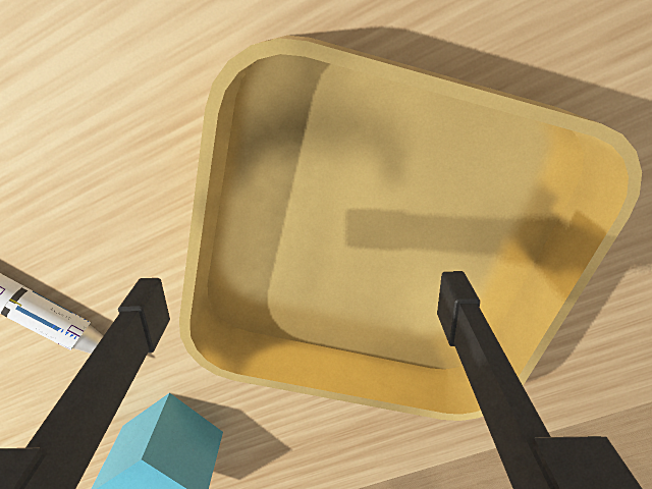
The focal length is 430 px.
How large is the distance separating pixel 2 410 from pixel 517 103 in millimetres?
372

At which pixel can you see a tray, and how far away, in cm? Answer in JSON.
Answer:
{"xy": [380, 220], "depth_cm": 23.1}

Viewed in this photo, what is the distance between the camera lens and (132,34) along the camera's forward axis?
0.19 meters

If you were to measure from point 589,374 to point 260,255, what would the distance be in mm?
230

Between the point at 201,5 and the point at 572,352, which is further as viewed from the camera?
the point at 572,352

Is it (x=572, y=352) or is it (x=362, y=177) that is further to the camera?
(x=572, y=352)

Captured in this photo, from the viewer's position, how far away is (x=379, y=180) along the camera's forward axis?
8.70 inches

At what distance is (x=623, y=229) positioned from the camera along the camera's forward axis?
237 millimetres

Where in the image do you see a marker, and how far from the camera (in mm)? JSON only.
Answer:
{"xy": [46, 317], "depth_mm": 246}

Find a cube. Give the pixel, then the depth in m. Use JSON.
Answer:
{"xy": [162, 450], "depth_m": 0.264}

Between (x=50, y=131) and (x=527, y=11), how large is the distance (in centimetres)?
23.1

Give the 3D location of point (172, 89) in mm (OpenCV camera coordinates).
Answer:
(-73, -74, 204)

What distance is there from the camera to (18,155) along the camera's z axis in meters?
0.22

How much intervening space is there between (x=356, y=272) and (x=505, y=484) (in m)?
1.92

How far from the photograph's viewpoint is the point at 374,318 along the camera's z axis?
0.857 feet

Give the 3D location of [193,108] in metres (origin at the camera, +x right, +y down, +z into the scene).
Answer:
(-0.064, -0.066, 0.208)

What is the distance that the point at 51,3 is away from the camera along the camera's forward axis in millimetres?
188

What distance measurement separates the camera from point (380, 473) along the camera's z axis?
0.33 meters

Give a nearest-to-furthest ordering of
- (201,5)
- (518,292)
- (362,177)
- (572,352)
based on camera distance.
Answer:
(201,5) < (362,177) < (518,292) < (572,352)

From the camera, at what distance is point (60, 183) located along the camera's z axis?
0.740 ft
